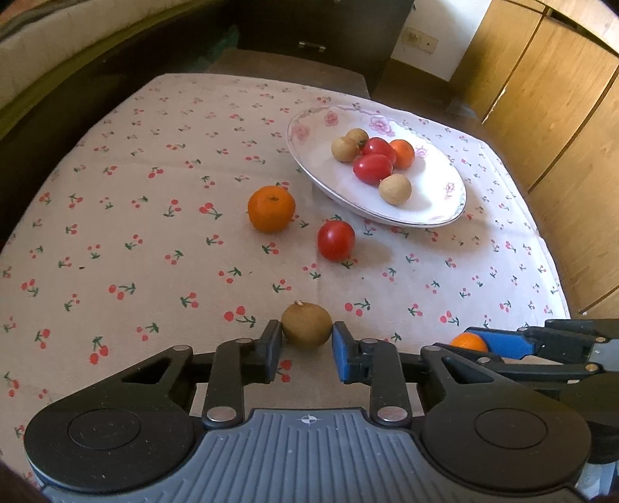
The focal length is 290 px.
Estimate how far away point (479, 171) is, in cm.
35.8
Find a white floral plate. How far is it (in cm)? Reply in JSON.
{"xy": [437, 201], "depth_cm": 26.5}
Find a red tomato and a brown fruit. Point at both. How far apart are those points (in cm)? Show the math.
Red tomato: pixel (336, 236), depth ~ 19.8 cm
Brown fruit: pixel (306, 322), depth ~ 14.8 cm
Gap across the image ~ 5.3 cm
Depth gap = 19.8 - 14.8 = 5.0 cm
Distance = sqrt(gap across the image**2 + depth gap**2) = sqrt(5.3**2 + 5.0**2) = 7.3 cm
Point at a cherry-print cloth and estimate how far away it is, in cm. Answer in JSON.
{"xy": [136, 254], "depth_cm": 17.5}
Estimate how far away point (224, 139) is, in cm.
26.6
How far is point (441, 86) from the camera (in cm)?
117.3
